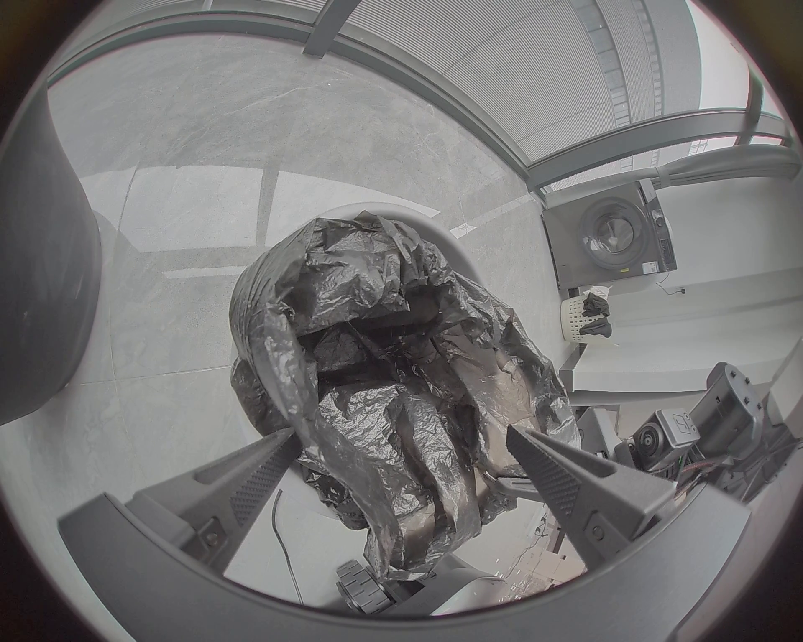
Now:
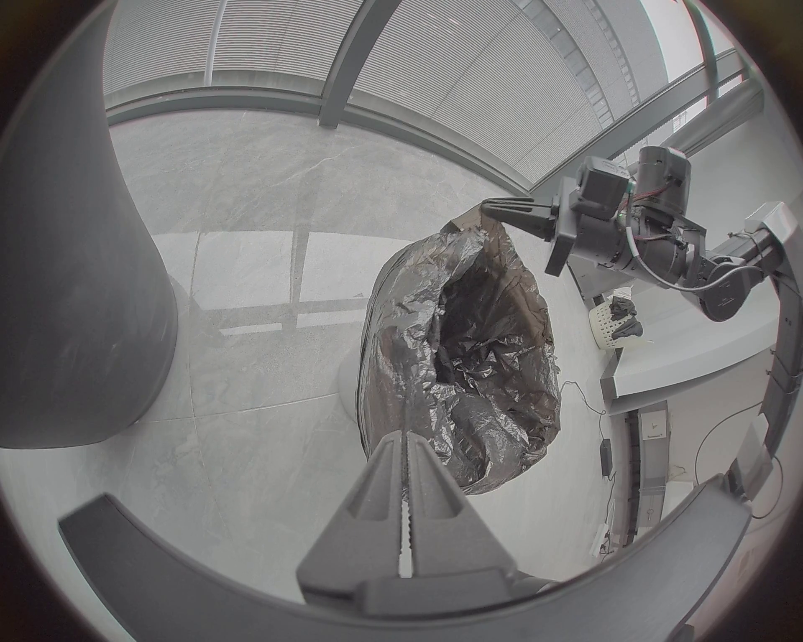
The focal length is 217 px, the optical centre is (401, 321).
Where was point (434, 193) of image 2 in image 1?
[420, 144]
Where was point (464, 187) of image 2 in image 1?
[457, 145]
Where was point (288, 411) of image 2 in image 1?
[207, 377]
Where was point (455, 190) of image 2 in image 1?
[446, 146]
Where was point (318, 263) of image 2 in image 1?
[260, 205]
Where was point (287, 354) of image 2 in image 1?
[209, 312]
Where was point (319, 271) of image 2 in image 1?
[259, 214]
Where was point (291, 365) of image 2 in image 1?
[213, 325]
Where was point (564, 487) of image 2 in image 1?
hidden
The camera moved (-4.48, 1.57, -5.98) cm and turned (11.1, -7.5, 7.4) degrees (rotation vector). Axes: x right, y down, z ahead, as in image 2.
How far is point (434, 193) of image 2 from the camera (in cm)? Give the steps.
In image 1: (420, 144)
Lens distortion: too large to triangulate
Estimated depth ≈ 71.3 cm
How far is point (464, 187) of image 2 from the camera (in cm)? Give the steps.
In image 1: (457, 145)
Lens distortion: too large to triangulate
Estimated depth ≈ 86.6 cm
